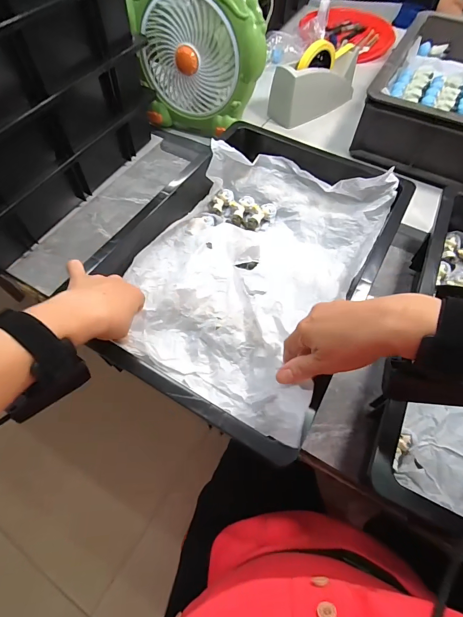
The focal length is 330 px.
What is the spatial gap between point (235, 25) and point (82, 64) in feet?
0.80

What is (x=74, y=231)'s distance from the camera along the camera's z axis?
54.1cm

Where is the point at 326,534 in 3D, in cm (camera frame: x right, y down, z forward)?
(10.9, 26.0, 37.6)

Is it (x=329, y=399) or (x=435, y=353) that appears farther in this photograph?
(x=329, y=399)

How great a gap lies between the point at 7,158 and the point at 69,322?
0.995 feet

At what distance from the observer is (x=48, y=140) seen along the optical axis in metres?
0.45

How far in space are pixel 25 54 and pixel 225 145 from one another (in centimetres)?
26.8

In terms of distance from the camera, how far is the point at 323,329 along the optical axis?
0.898 ft

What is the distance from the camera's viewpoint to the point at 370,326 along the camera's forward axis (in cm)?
24.6

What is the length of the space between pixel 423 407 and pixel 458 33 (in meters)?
0.80

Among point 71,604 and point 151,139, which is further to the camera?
point 71,604

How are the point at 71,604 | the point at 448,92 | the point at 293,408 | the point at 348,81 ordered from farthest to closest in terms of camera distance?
1. the point at 71,604
2. the point at 348,81
3. the point at 448,92
4. the point at 293,408

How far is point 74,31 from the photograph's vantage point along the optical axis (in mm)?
408

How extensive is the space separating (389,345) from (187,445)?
104.9 cm

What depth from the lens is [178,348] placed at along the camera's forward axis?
42.8 cm

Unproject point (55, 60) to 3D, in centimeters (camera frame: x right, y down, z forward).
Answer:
(-21.6, -30.4, 40.1)

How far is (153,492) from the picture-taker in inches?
43.19

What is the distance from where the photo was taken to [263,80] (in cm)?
78.9

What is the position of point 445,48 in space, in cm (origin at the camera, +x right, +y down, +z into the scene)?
(45.9, -55.8, 70.2)

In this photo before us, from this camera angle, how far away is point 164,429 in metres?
1.17

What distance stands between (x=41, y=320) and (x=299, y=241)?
397 millimetres

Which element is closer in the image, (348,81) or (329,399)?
(329,399)

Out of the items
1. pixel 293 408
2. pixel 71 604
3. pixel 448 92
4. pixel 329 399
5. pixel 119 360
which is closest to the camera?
pixel 293 408
